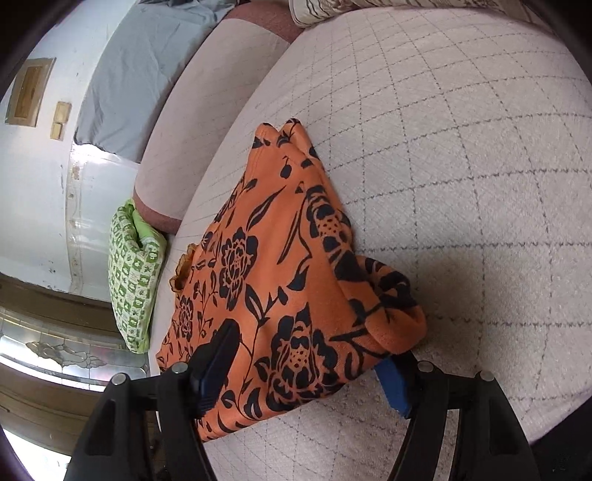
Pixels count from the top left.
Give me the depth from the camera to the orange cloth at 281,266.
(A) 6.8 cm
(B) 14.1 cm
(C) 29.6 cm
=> (B)
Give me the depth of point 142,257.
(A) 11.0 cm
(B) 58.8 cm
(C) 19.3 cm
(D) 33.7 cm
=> (B)
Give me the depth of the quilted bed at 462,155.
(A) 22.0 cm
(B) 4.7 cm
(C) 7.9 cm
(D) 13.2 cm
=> (C)
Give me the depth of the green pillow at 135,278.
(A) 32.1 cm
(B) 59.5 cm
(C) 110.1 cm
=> (B)
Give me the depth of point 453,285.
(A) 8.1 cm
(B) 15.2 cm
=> (A)
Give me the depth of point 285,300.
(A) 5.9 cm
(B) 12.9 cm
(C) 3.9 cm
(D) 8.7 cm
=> (B)
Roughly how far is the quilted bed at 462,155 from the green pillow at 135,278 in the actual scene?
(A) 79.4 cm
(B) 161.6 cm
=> (A)
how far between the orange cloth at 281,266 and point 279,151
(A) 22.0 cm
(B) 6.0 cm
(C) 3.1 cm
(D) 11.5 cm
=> (D)
